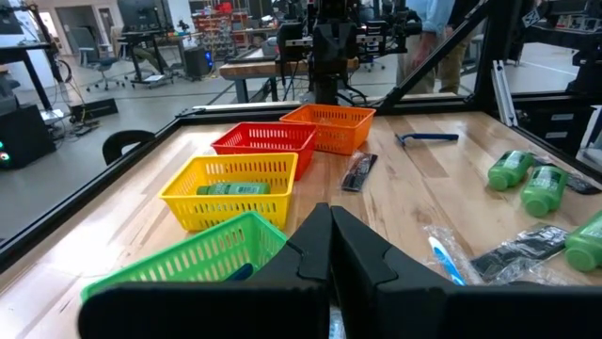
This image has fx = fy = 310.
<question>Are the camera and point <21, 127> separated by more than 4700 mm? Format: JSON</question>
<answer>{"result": false}</answer>
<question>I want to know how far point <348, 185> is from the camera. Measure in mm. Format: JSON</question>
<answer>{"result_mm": 490}</answer>
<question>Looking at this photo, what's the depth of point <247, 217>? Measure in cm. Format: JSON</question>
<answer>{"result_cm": 33.0}</answer>
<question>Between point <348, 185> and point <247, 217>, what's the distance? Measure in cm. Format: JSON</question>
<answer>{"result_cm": 20.9}</answer>
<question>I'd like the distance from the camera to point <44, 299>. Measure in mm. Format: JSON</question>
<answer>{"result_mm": 317}</answer>
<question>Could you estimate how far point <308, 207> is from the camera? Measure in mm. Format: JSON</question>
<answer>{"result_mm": 447}</answer>
